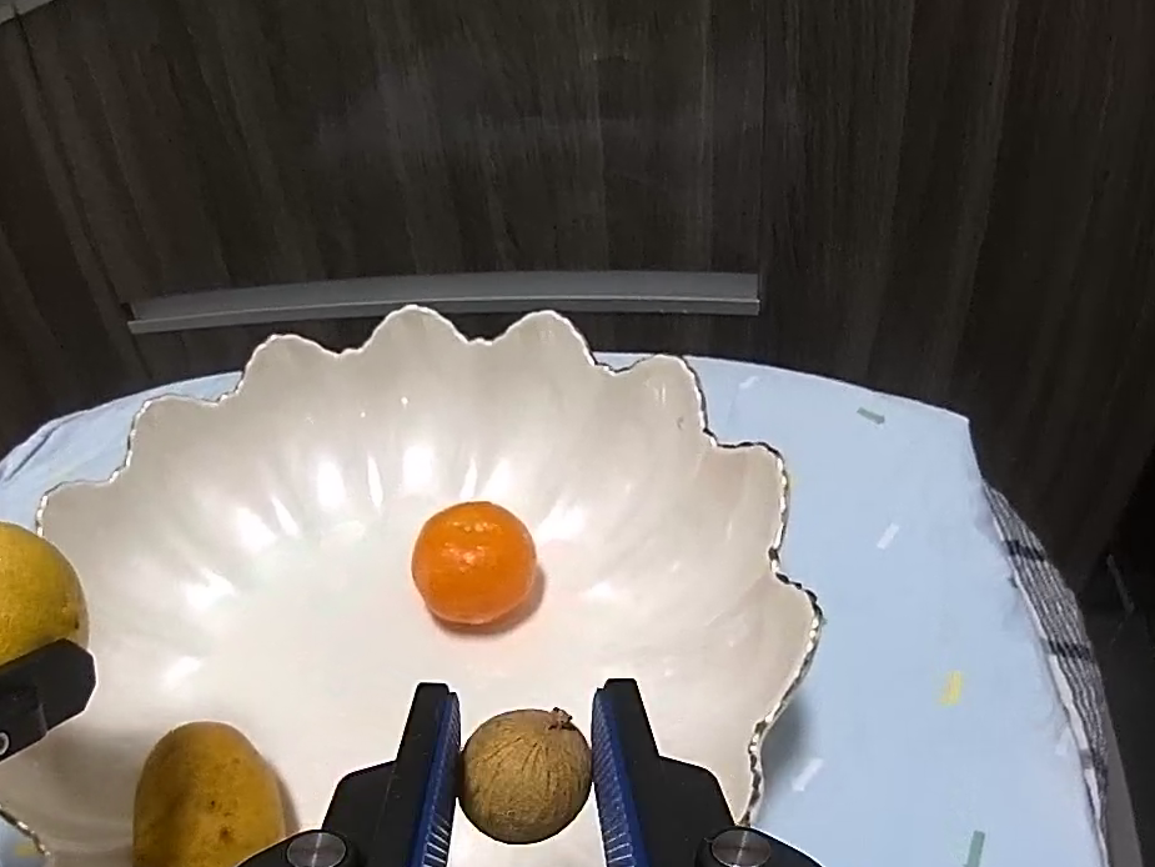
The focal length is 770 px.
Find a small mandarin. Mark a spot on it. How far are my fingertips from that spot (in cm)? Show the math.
Where the fingertips would meet: pixel (529, 715), depth ≈ 12.9 cm
Small mandarin: pixel (473, 564), depth ≈ 26.7 cm
Ahead = object depth − fingertip depth = 26.7 − 12.9 = 13.8 cm
Right of the fingertips ≈ -1.8 cm
Down from the fingertips ≈ -1.5 cm
Total distance = √(ahead² + right² + down²) = √(13.8² + (-1.8)² + (-1.5)²) = 14.0 cm
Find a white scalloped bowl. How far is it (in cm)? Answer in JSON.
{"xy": [245, 546], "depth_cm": 31.8}
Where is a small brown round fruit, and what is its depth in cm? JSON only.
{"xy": [522, 788], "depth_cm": 10.8}
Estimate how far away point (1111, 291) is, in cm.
48.0
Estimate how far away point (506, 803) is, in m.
0.108
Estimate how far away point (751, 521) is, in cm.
24.0
